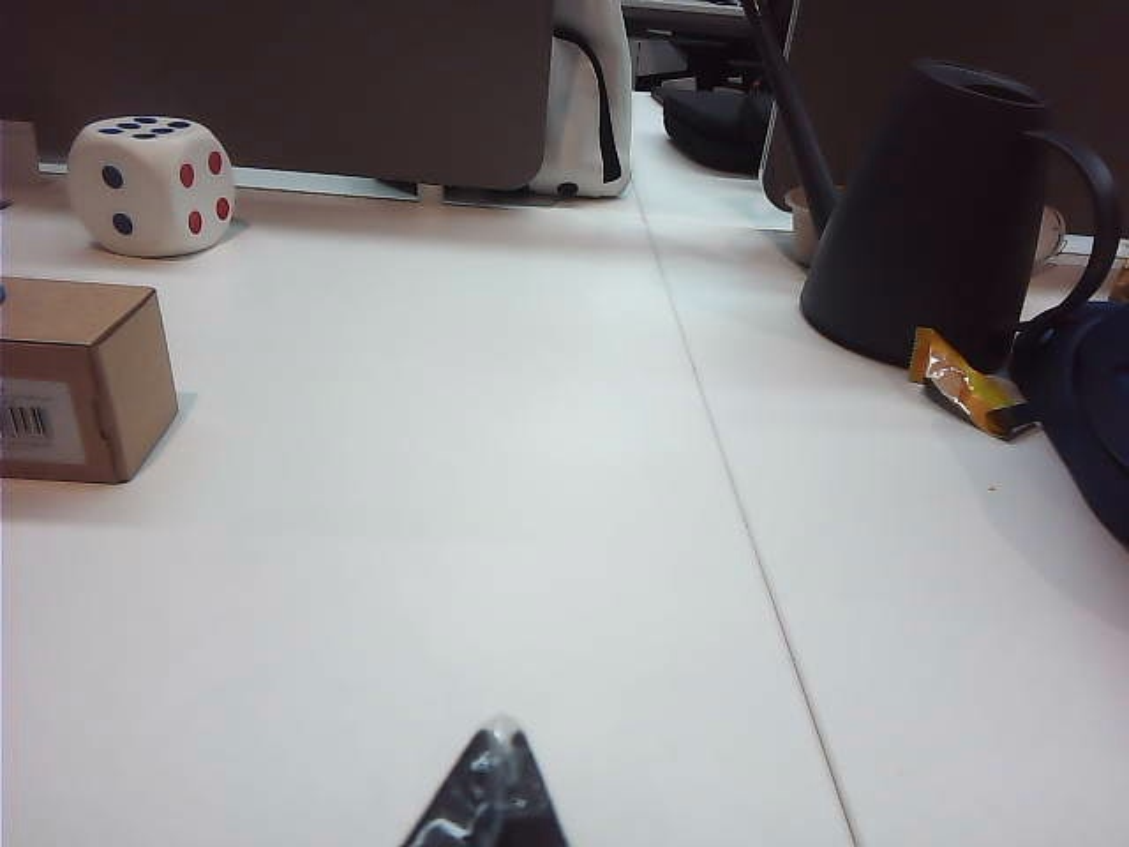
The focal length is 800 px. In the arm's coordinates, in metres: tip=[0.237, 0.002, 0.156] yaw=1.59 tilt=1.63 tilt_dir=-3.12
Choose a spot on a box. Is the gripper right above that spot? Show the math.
Box: pixel (80, 382)
Going straight down, the gripper lands: below the picture
Gap right in the picture ≈ -0.192 m
Gap up in the picture ≈ 0.226 m
Picture right, in the arm's axes = (cos(yaw), sin(yaw)) = (cos(1.59), sin(1.59)) = (-0.019, 1.000)
Picture up, in the arm's axes = (-sin(yaw), cos(yaw)) = (-1.000, -0.019)
Move = gap right * picture right + gap up * picture up = -0.192 * (-0.019, 1.000) + 0.226 * (-1.000, -0.019) = (-0.222, -0.196) m
New position = tip + move = (0.237, 0.002) + (-0.222, -0.196) = (0.015, -0.194) m
Length of the move = sqrt((-0.222)^2 + (-0.196)^2) = 0.296 m
Lined up (within 0.02 m)? 0.296 >= 0.02, so no
